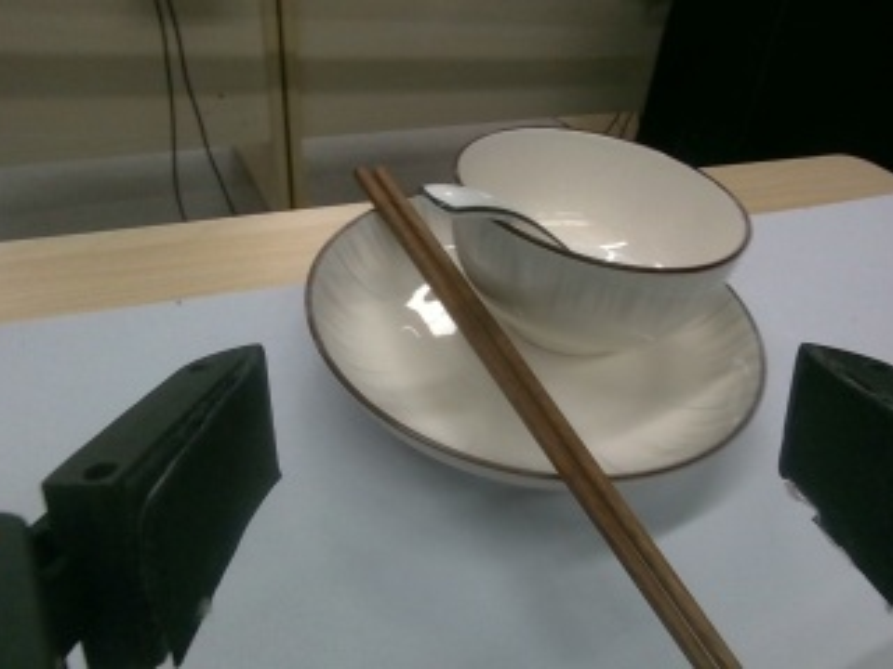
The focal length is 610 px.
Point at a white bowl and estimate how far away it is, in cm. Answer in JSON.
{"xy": [648, 221], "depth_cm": 26.7}
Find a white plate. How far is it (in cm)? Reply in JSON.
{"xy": [659, 400], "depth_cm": 24.2}
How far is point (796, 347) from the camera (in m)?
0.293
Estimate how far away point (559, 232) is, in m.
0.274
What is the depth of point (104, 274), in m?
0.303
